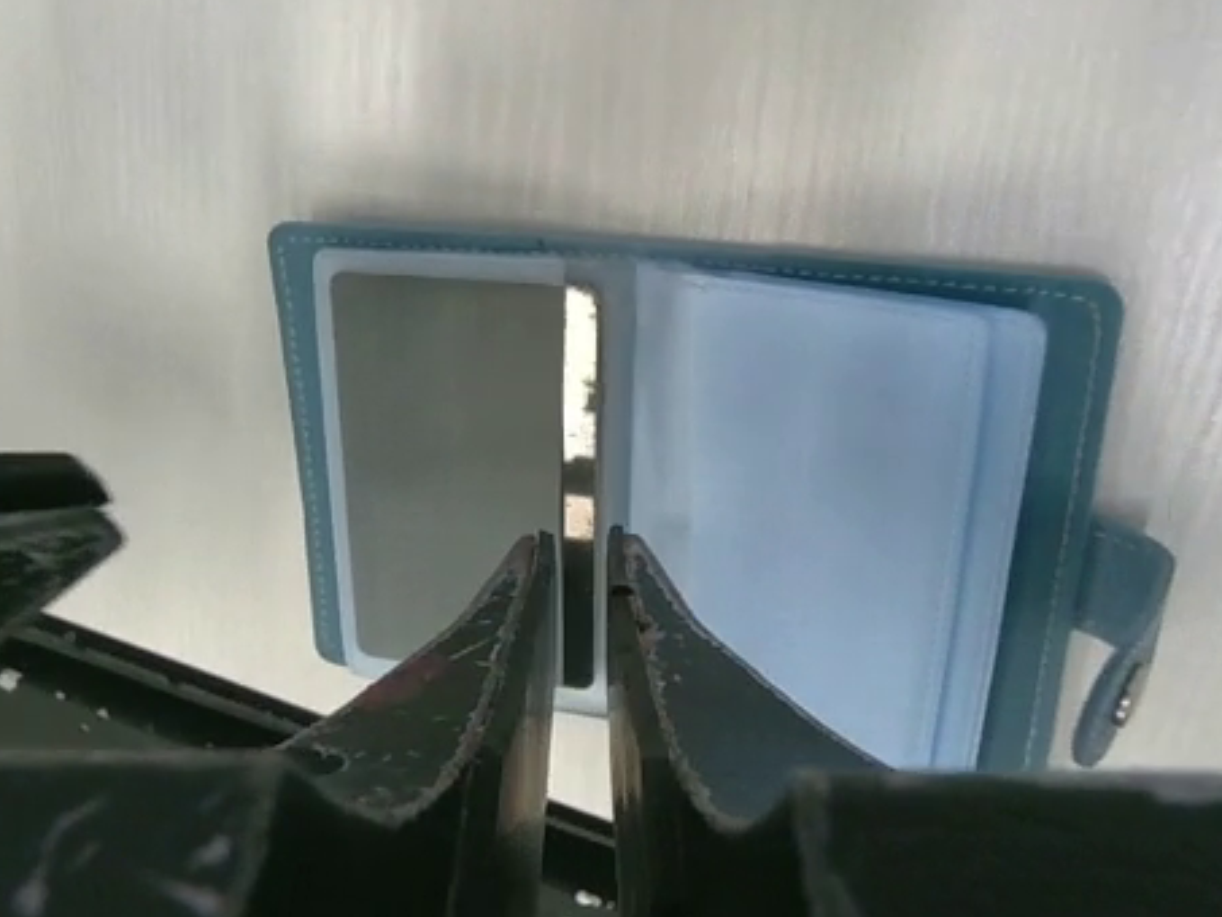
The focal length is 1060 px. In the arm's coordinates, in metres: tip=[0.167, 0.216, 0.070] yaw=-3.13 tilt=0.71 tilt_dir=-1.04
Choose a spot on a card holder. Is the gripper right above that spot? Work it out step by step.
Card holder: pixel (1072, 581)
Going straight down, the gripper lands at: (698, 450)
Error right in the image ≈ 0.067 m
Error up in the image ≈ -0.017 m
Image right, in the arm's axes = (cos(yaw), sin(yaw)) = (cos(-3.13), sin(-3.13)) = (-1.000, -0.012)
Image up, in the arm's axes = (-sin(yaw), cos(yaw)) = (0.012, -1.000)
Move = error right · image right + error up · image up = 0.067 · (-1.000, -0.012) + (-0.017) · (0.012, -1.000) = (-0.067, 0.016) m
Target = tip + move = (0.167, 0.216) + (-0.067, 0.016) = (0.100, 0.232) m
Length of the move = √((-0.067)² + 0.016²) = 0.069 m
Lined up (within 0.02 m)? 0.069 ≥ 0.02, so no
